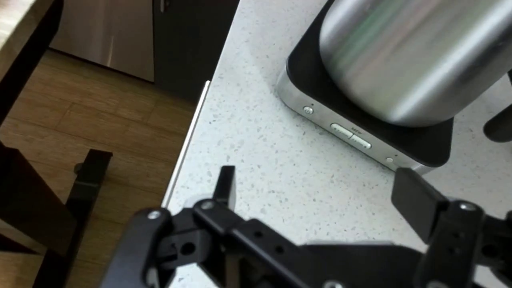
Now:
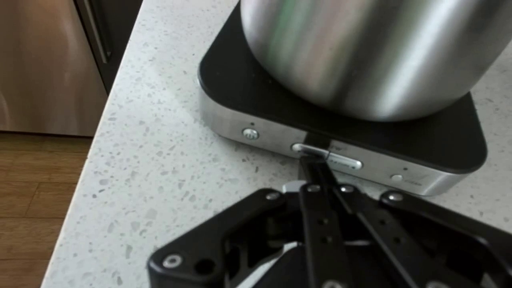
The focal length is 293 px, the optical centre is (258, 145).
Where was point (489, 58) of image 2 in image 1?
[463, 102]
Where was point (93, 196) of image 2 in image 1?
[209, 122]
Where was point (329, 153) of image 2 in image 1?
[353, 135]
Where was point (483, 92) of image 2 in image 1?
[468, 123]
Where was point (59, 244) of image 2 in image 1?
[192, 144]
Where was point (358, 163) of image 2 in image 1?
[369, 145]
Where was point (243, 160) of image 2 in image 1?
[297, 125]
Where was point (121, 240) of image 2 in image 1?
[224, 151]
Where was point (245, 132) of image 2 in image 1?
[305, 108]
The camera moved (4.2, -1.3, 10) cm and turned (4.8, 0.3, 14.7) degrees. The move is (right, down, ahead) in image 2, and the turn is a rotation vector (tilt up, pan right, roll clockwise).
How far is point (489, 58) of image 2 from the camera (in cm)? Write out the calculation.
Same point in image 1: (463, 102)
Lens distortion: small
Without the rotation = (463, 102) rotated by (-4.8, -0.3, -14.7) degrees = (443, 77)
Disparity in x = 443 - 489 = -46 px
Pixels from centre = 443 - 258 = 185 px
Depth = (focal length * move right - pixels from centre * move ahead) / disparity = (293 * 4.2 - 185 * 10) / (-46) = (1230.6 - 1850) / (-46) = -619.4 / (-46) = 13.5 cm
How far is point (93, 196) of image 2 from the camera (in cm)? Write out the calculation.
Same point in image 1: (209, 122)
Lens distortion: small
Without the rotation = (209, 122) rotated by (-4.8, -0.3, -14.7) degrees = (206, 160)
Disparity in x = 206 - 93 = 113 px
Pixels from centre = 206 - 258 = -52 px
Depth = (focal length * move right - pixels from centre * move ahead) / disparity = (293 * 4.2 - (-52) * 10) / 113 = (1230.6 - (-520)) / 113 = 1750.6 / 113 = 15.5 cm
